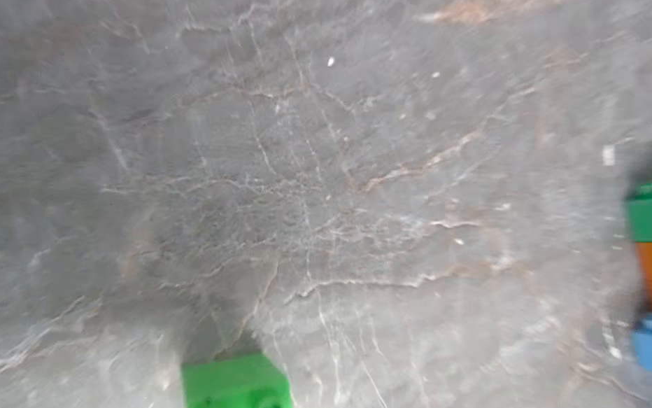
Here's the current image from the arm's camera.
Question: Could you tell me how far apart the spot at 424,185 and the spot at 389,200 really are? I need it in inches.
Answer: 0.7 inches

Question: So how far away from us is the spot at 629,40 in this picture? I need it in inches.
Answer: 9.8 inches

Question: How far is the spot at 348,252 from where the picture was taken? I need it in inches.
Answer: 7.5 inches

Question: Please tell me the depth of the spot at 25,230 as seen from the camera. I need it in inches.
Answer: 5.9 inches

Question: Distance between the spot at 494,78 and the spot at 348,252 please
I need it in inches.
Answer: 3.9 inches

Question: Give me the range from the camera to the spot at 433,252. I need it in inches.
Answer: 8.0 inches

Question: what depth is the spot at 389,200 at
I need it in inches.
Answer: 7.8 inches

Question: camera to the spot at 494,78 distance pls
I need it in inches.
Answer: 8.7 inches

